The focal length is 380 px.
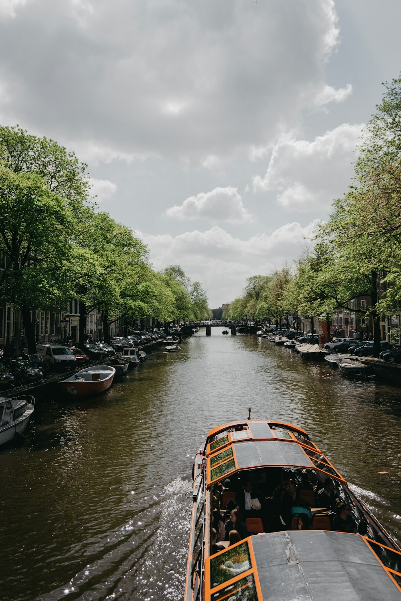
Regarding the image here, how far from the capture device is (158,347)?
230ft

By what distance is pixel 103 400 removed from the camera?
26.8 m

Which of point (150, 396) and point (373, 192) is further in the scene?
point (150, 396)

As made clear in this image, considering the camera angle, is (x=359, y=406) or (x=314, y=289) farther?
(x=314, y=289)

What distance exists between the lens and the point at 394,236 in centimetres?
2131

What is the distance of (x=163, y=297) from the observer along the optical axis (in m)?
78.4

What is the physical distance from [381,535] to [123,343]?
165 ft

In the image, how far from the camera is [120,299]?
40.7 meters

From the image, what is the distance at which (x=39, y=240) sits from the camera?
26344 mm

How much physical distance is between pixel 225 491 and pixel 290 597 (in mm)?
4703

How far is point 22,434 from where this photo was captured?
17.5 metres

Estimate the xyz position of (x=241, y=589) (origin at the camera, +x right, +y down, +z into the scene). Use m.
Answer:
(0.57, 4.05, 5.32)

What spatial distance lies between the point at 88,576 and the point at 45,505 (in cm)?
389

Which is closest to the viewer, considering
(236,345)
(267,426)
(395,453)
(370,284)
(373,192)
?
(267,426)

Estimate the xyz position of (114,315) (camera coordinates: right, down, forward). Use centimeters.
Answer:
(-1214, 207, 5375)

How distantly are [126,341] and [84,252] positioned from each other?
28453mm

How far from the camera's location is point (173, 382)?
33938 millimetres

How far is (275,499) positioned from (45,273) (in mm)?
22396

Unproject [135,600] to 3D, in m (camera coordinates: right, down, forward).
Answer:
(-1.34, 6.16, 7.82)

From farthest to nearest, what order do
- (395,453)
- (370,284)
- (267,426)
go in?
(370,284)
(395,453)
(267,426)

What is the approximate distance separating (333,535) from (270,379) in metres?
29.6

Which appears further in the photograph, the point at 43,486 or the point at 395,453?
the point at 395,453

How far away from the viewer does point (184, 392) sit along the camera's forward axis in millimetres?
29641
